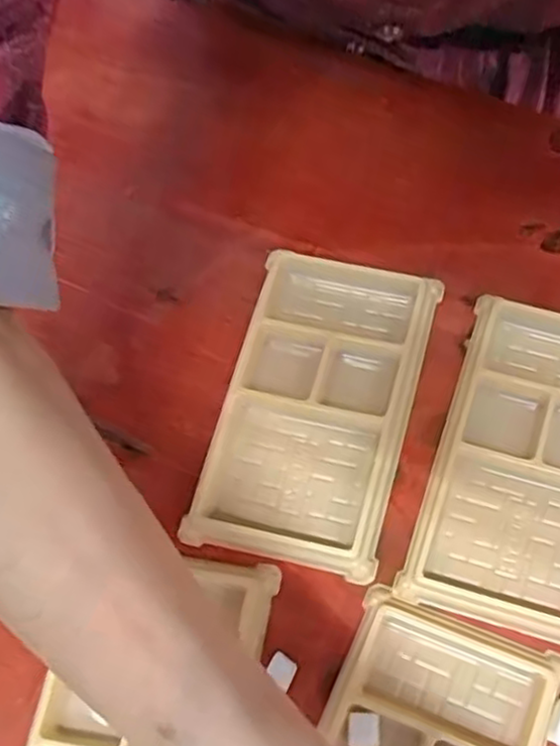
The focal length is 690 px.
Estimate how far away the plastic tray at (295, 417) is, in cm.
29.0
